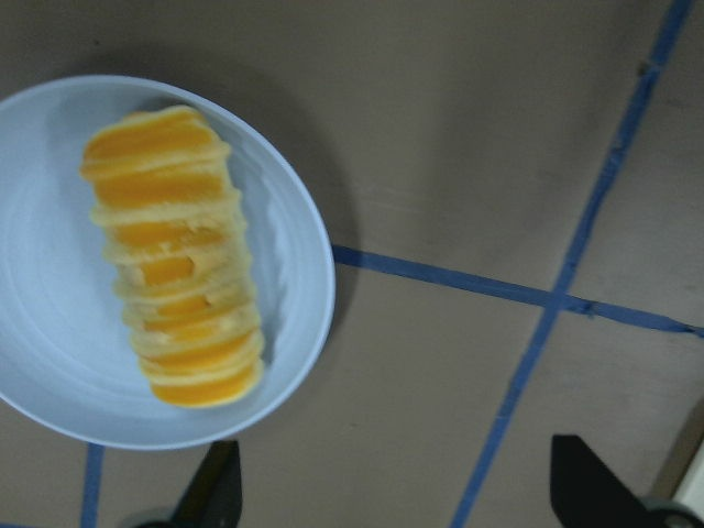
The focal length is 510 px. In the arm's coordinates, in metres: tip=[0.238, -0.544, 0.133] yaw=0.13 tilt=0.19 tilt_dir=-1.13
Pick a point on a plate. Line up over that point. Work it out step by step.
Plate: at (69, 373)
Where the gripper would land: (360, 296)
Error right in the picture ≈ -0.165 m
Error up in the picture ≈ -0.037 m
Picture right, in the arm's axes = (cos(yaw), sin(yaw)) = (cos(0.13), sin(0.13)) = (0.992, 0.130)
Picture up, in the arm's axes = (-sin(yaw), cos(yaw)) = (-0.130, 0.992)
Move = error right × picture right + error up × picture up = -0.165 × (0.992, 0.130) + (-0.037) × (-0.130, 0.992) = (-0.159, -0.058) m
Goal = tip + move = (0.238, -0.544) + (-0.159, -0.058) = (0.079, -0.602) m
Distance to move = √((-0.159)² + (-0.058)²) = 0.169 m
Already lined up (within 0.02 m)? 0.169 ≥ 0.02, so no
